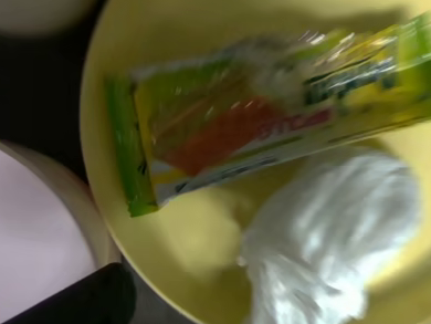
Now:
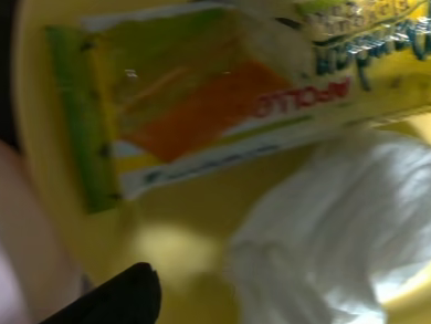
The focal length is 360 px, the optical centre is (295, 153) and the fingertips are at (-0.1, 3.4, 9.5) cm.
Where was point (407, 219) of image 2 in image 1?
[381, 215]
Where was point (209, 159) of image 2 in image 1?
[223, 172]
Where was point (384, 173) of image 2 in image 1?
[360, 179]
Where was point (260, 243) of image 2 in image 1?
[267, 237]
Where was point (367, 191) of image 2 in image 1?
[348, 194]
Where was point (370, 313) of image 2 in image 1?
[354, 290]
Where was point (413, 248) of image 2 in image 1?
[388, 238]
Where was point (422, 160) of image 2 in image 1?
[390, 168]
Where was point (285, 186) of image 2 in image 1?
[286, 190]
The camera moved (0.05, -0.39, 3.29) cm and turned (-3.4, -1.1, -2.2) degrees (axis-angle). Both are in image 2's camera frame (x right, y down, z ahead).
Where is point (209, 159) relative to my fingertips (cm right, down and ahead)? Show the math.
Same point in image 1: (223, 172)
Lens distortion: small
With the camera's turn undone = (223, 172) rotated by (3.4, 1.1, 2.2) degrees = (230, 148)
Parallax in x = 230 - 209 = 21 px
Pixels from centre = 230 - 295 = -65 px
Depth = (focal length · move right - pixels from centre · move ahead) / parallax = (360 · 0.05 - (-65) · 3.29) / 21 = (18 - (-213.85)) / 21 = 231.85 / 21 = 11.0 cm
Right of the camera = (x - centre x) · depth / focal length = (209 - 295) · 11.0 / 360 = -2.6 cm
Down from the camera = (y - centre y) · depth / focal length = (159 - 153) · 11.0 / 360 = 0.2 cm
Offset = (right, down, depth) - fingertips = (-2.6, 0.2, 11.0) - (-0.1, 3.4, 9.5) = (-2.5, -3.2, 1.5) cm
Is that point where the fingertips would close? no
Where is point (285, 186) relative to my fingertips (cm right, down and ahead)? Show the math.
Same point in image 1: (286, 190)
Lens distortion: small
With the camera's turn undone = (286, 190) rotated by (3.4, 1.1, 2.2) degrees = (292, 168)
Parallax in y = 168 - 186 = -18 px
Pixels from centre = 168 - 153 = 15 px
Depth = (focal length · move down - pixels from centre · move ahead) / parallax = (360 · (-0.39) - 15 · 3.29) / (-18) = (-140.4 - 49.35) / (-18) = -189.75 / (-18) = 10.5 cm
Right of the camera = (x - centre x) · depth / focal length = (285 - 295) · 10.5 / 360 = -0.3 cm
Down from the camera = (y - centre y) · depth / focal length = (186 - 153) · 10.5 / 360 = 1.0 cm
Offset = (right, down, depth) - fingertips = (-0.3, 1.0, 10.5) - (-0.1, 3.4, 9.5) = (-0.2, -2.4, 1.0) cm
Is that point where the fingertips would close? no
